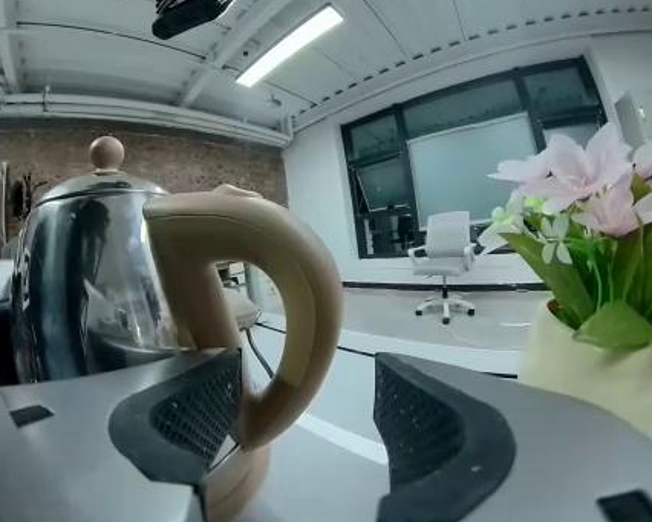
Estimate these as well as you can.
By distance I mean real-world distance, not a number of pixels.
distance the spot at column 204, row 129 and the spot at column 215, row 182
Reply in plain English. They're about 0.75 m apart.
distance the spot at column 440, row 55 and the spot at column 173, row 184
Reply in plain English. They're about 3.60 m apart.
distance the spot at column 268, row 137 and the spot at column 490, row 138
Reply in plain English. They're about 3.09 m apart.
What is the distance between the camera and the spot at column 173, row 184? Reply in plain English. 2.35 m, roughly.
Please report the distance between the lens and the spot at column 440, row 55. Reply in plain English. Maybe 2.02 m.
If I'm looking through this camera, how far away is the spot at column 215, row 182? Reply in plain English. 2.80 m from the camera.
camera to the spot at column 204, row 129 longer than camera to the spot at column 268, row 137? Answer yes or no. no
Please report the distance between the lens and the spot at column 161, row 135. Reply in plain English. Somewhere near 2.17 m.
